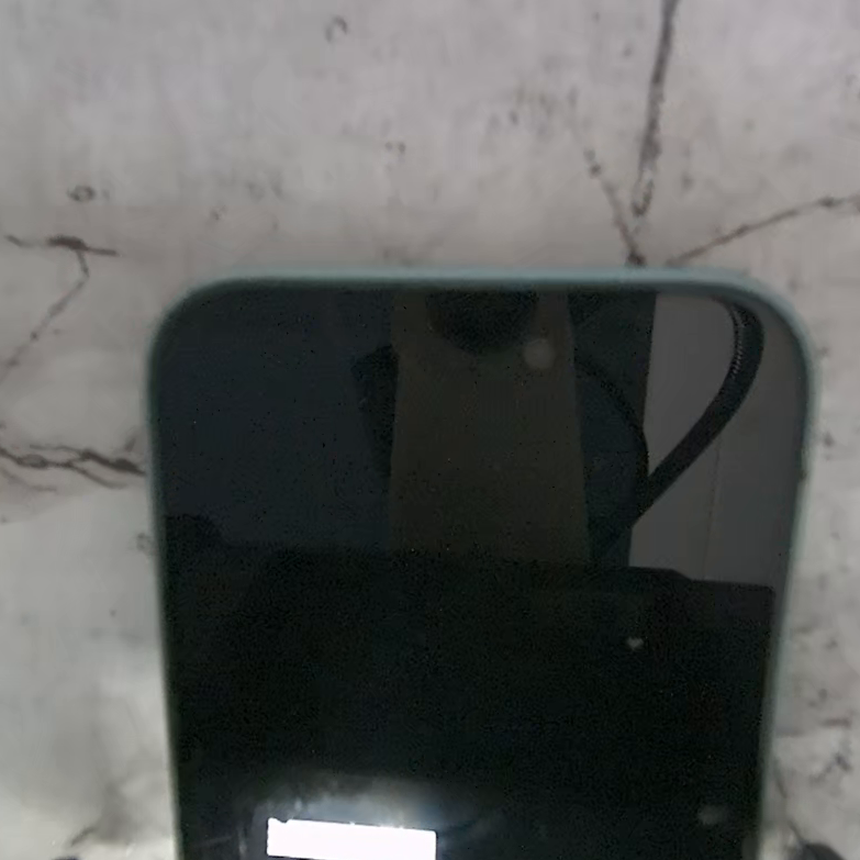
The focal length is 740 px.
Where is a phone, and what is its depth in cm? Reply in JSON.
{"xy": [473, 596], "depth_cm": 8.3}
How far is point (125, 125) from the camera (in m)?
0.085
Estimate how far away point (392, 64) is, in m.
0.081
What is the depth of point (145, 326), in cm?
8.9
